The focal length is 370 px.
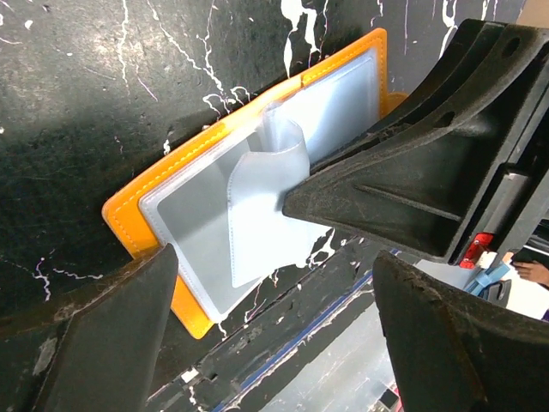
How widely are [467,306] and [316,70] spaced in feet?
0.403

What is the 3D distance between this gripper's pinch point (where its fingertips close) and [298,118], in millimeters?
64

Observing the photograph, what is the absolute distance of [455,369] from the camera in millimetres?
77

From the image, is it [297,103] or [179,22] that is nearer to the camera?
[179,22]

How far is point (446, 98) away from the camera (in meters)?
0.168

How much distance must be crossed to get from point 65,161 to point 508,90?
162 mm

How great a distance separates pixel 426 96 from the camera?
170 mm

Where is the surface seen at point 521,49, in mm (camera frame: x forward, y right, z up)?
(131, 88, 56)

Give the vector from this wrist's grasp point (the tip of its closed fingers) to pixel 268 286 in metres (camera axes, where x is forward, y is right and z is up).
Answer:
(0.086, -0.003, -0.032)

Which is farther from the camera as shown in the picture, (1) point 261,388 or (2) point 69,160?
(1) point 261,388

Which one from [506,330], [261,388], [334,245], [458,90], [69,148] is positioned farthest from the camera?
[261,388]

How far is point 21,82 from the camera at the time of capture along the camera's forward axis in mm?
101

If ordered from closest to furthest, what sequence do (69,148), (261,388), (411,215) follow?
(69,148) → (411,215) → (261,388)

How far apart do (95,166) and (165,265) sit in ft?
0.135

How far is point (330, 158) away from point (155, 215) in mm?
89

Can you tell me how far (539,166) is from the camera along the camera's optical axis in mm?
147

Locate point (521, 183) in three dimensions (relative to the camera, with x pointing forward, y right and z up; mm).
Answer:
(151, 102, 9)

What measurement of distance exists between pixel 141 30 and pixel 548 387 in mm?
131

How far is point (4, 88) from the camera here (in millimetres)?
99

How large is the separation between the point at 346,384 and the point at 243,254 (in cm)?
36.9

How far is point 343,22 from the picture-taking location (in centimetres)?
17.4

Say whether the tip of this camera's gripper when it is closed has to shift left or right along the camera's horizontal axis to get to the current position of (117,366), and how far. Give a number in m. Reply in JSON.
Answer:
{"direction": "left", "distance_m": 0.039}

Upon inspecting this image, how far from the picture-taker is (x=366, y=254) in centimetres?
32.2

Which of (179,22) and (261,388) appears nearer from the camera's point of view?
(179,22)

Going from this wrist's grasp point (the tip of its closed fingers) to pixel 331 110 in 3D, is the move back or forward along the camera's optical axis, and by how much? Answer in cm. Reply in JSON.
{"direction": "forward", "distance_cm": 3.3}

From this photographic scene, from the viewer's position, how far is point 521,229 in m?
0.156

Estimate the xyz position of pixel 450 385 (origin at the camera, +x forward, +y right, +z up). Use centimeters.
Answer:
(7.9, 3.8, -3.9)
